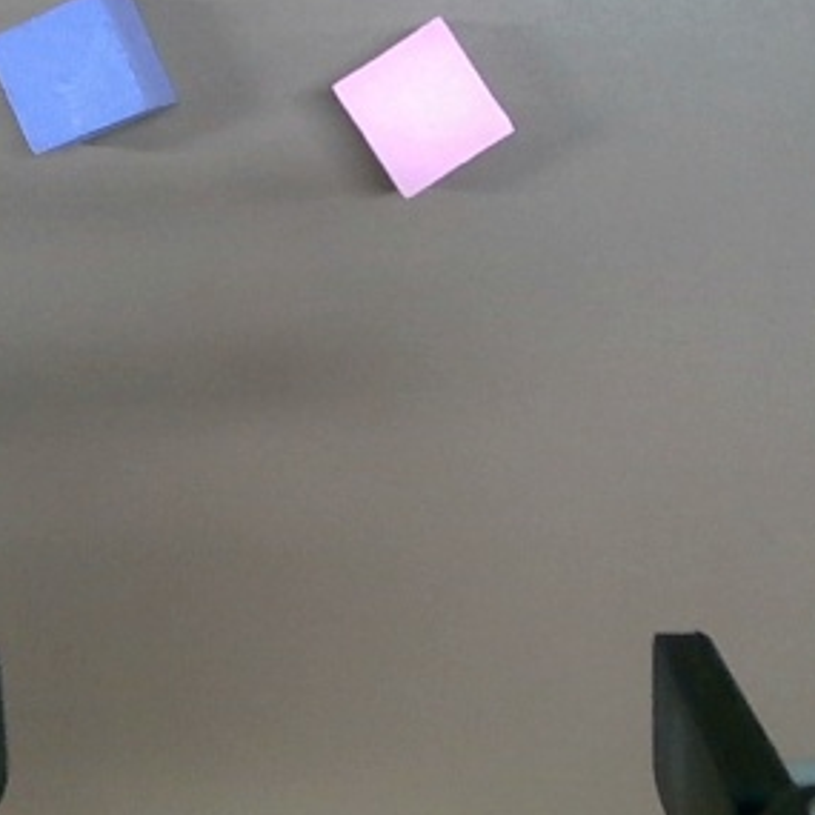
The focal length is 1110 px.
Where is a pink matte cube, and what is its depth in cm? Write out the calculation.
Position in the image: (418, 101)
Opposite edges: (387, 53), (460, 165)
Apparent span = √((460 − 387)² + (165 − 53)²) = 134 px
Actual span ≈ 6.1 cm
Distance from the camera = focal length × actual span ÷ apparent span = 1110 × 6.1 ÷ 134 = 50.5 cm
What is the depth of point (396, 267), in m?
0.58
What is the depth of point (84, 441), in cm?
60.2
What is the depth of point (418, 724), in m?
0.63
